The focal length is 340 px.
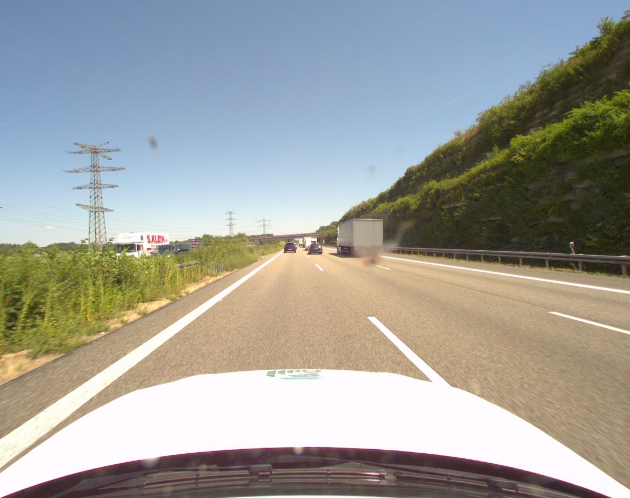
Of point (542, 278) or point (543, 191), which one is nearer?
point (542, 278)

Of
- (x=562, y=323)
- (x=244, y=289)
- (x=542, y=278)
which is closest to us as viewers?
(x=562, y=323)

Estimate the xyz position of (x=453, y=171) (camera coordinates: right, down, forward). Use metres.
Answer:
(18.46, -10.35, 47.42)

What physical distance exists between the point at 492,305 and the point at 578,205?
16775mm

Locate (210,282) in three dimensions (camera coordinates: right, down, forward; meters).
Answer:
(-4.42, 1.37, 13.89)

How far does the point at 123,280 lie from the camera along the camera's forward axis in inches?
336

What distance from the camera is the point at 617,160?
19.3m

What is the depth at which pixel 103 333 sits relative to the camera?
19.1ft

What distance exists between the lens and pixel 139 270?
924 centimetres

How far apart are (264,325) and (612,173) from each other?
20604 mm

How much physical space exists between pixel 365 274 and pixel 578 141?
575 inches

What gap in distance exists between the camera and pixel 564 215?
21097mm

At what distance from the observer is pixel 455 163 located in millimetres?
48109

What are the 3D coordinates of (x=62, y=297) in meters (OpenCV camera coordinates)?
(-4.89, 0.93, 6.17)

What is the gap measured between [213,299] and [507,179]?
25604mm

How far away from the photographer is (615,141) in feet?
60.1

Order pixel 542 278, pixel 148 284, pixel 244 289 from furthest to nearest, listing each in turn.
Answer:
pixel 542 278, pixel 244 289, pixel 148 284

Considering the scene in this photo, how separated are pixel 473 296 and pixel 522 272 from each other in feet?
26.1

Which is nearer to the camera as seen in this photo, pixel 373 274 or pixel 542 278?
pixel 542 278

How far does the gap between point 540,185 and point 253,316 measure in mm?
23488

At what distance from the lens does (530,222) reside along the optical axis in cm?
2348

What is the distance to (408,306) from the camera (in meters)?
8.27

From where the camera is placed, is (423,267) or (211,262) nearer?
(211,262)
